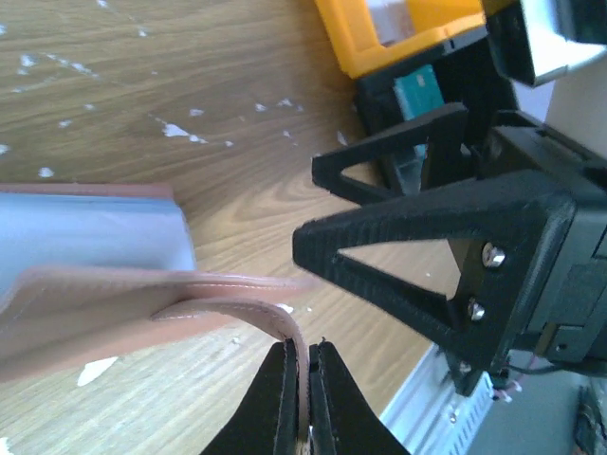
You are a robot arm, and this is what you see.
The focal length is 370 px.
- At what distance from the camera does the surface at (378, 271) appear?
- Around 133mm.
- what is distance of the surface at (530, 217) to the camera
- Its depth is about 95mm.
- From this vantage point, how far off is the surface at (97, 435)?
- Around 170mm.
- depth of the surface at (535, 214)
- About 94mm.
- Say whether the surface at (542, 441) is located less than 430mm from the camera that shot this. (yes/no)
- No
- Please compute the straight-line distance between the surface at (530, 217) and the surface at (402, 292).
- It's about 48mm.
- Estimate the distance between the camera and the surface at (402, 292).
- 129mm or so.
